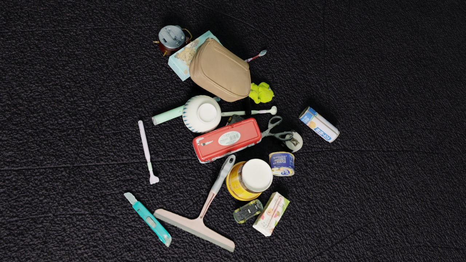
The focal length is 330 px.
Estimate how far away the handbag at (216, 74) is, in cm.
101.9
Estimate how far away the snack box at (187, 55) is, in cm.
105.9
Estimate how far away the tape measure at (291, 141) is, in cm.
107.7
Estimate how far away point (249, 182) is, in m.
0.902
